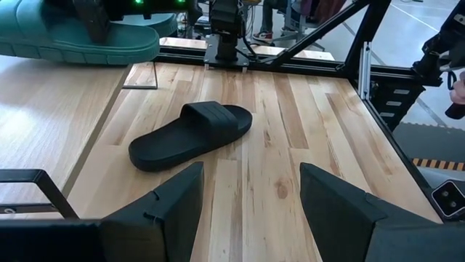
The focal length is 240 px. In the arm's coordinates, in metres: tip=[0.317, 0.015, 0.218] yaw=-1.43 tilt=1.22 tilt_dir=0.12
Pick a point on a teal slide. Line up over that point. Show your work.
Teal slide: pixel (42, 35)
Spot straight below the gripper: below the picture
Offset right in the picture ≈ -0.220 m
Offset up in the picture ≈ 0.190 m
Picture right, in the arm's axes = (cos(yaw), sin(yaw)) = (cos(-1.43), sin(-1.43)) = (0.140, -0.990)
Picture up, in the arm's axes = (-sin(yaw), cos(yaw)) = (0.990, 0.140)
Move = offset right × picture right + offset up × picture up = -0.220 × (0.140, -0.990) + 0.190 × (0.990, 0.140) = (0.157, 0.244) m
Target = tip + move = (0.317, 0.015) + (0.157, 0.244) = (0.474, 0.259) m
Length of the move = √(0.157² + 0.244²) = 0.290 m
Lined up already (within 0.02 m)? 0.290 ≥ 0.02, so no
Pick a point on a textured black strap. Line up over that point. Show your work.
Textured black strap: pixel (205, 113)
Spot straight below the gripper: below the picture
Offset right in the picture ≈ -0.052 m
Offset up in the picture ≈ 0.278 m
Picture right, in the arm's axes = (cos(yaw), sin(yaw)) = (cos(-1.43), sin(-1.43)) = (0.140, -0.990)
Picture up, in the arm's axes = (-sin(yaw), cos(yaw)) = (0.990, 0.140)
Move = offset right × picture right + offset up × picture up = -0.052 × (0.140, -0.990) + 0.278 × (0.990, 0.140) = (0.268, 0.090) m
Target = tip + move = (0.317, 0.015) + (0.268, 0.090) = (0.585, 0.105) m
Length of the move = √(0.268² + 0.090²) = 0.283 m
Lined up already (within 0.02 m)? 0.283 ≥ 0.02, so no
